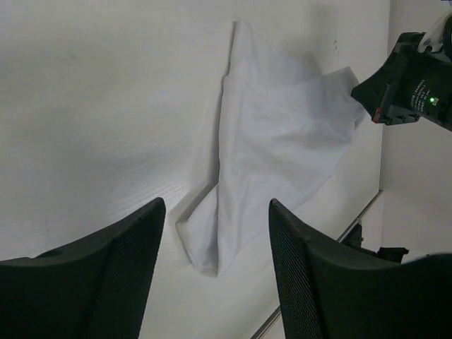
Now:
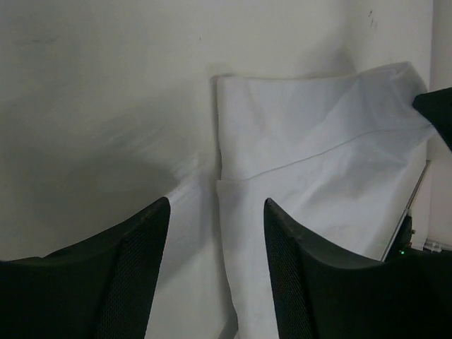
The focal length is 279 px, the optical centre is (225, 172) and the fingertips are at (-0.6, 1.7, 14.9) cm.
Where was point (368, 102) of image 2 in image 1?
[326, 93]
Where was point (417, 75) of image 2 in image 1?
[355, 78]
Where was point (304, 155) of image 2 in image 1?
[278, 98]
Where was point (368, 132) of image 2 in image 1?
[324, 116]
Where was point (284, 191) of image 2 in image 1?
[262, 112]
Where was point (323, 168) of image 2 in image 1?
[290, 121]
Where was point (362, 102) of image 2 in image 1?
[322, 92]
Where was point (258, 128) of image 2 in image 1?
[253, 57]
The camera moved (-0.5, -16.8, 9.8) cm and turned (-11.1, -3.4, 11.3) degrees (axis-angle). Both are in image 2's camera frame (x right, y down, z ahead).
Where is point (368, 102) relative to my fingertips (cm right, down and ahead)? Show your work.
Same point in image 1: (326, 93)
Lens distortion: small
Corrected for the turn = (326, 93) rotated by (11.1, 3.4, -11.3) degrees = (330, 5)
Shift in y = 5 - 102 = -97 px
Pixels from centre = 5 - 172 = -167 px
Depth = (focal length · move down - pixels from centre · move ahead) / shift = (279 · (-16.8) - (-167) · 9.8) / (-97) = (-4687.2 - (-1636.6)) / (-97) = -3050.6 / (-97) = 31.4 cm
Right of the camera = (x - centre x) · depth / focal length = (368 - 225) · 31.4 / 279 = 16.1 cm
Down from the camera = (y - centre y) · depth / focal length = (102 - 172) · 31.4 / 279 = -7.9 cm
Offset = (right, down, depth) - fingertips = (16.1, -7.9, 31.4) - (-0.6, 1.7, 14.9) = (16.7, -9.6, 16.5) cm
Would closing now pinch that exact spot? no
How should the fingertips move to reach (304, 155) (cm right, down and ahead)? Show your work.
Same point in image 1: (278, 98)
Lens distortion: small
Corrected for the turn = (278, 98) rotated by (11.1, 3.4, -11.3) degrees = (278, 23)
Shift in y = 23 - 155 = -132 px
Pixels from centre = 23 - 172 = -149 px
Depth = (focal length · move down - pixels from centre · move ahead) / shift = (279 · (-16.8) - (-149) · 9.8) / (-132) = (-4687.2 - (-1460.2)) / (-132) = -3227 / (-132) = 24.4 cm
Right of the camera = (x - centre x) · depth / focal length = (304 - 225) · 24.4 / 279 = 6.9 cm
Down from the camera = (y - centre y) · depth / focal length = (155 - 172) · 24.4 / 279 = -1.5 cm
Offset = (right, down, depth) - fingertips = (6.9, -1.5, 24.4) - (-0.6, 1.7, 14.9) = (7.5, -3.2, 9.5) cm
Would closing now pinch that exact spot? no
